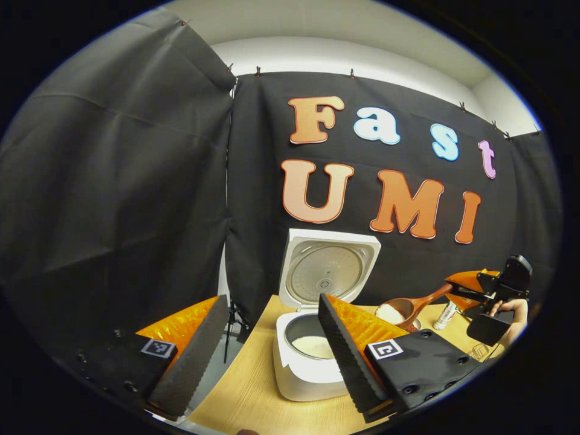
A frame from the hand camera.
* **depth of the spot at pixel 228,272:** 99.1 cm.
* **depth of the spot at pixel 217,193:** 88.4 cm.
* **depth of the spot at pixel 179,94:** 48.7 cm.
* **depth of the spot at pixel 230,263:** 98.7 cm.
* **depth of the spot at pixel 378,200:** 81.3 cm.
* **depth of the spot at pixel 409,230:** 78.4 cm.
